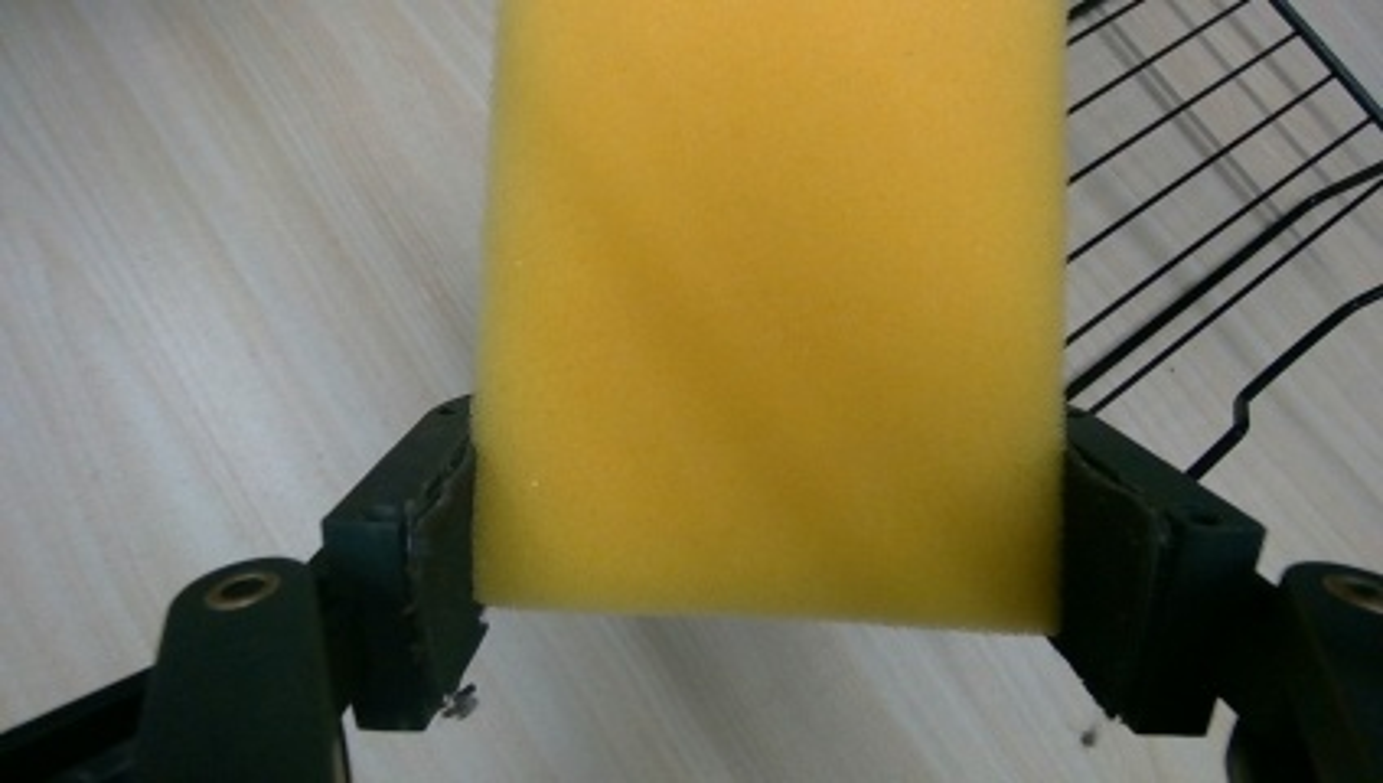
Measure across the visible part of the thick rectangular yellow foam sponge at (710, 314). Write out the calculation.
True span ≈ 6.3 cm
Endpoints: (484, 314), (1058, 314)
Span in pixels = 1058 − 484 = 574 px
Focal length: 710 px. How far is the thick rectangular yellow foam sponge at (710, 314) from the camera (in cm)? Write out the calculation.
Distance = focal length × true span / span in pixels = 710 × 6.3 / 574 = 7.8 cm
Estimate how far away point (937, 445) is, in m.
0.076
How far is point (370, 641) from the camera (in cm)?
6.7
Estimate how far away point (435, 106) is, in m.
0.222
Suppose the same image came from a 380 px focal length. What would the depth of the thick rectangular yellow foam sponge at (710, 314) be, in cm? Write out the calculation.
Distance = focal length × true span / span in pixels = 380 × 6.3 / 574 = 4.2 cm
